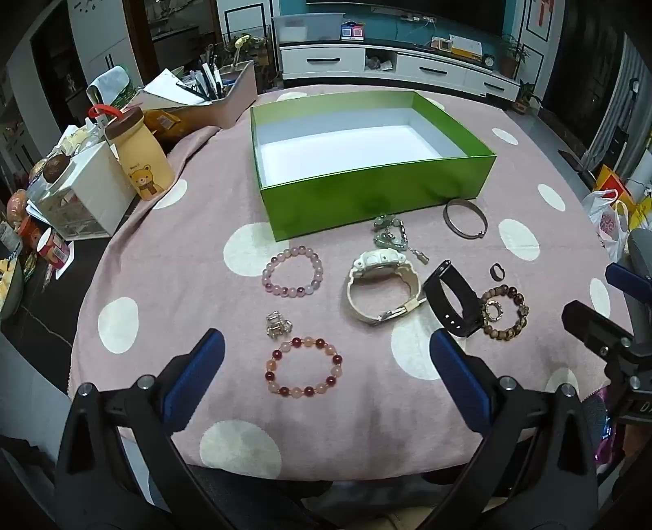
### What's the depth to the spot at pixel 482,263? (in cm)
23.9

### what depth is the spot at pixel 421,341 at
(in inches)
7.8

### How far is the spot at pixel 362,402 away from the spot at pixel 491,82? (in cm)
238.3

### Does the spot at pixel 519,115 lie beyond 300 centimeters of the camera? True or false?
False

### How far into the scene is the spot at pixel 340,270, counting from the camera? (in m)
0.240

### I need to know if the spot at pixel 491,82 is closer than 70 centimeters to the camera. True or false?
False

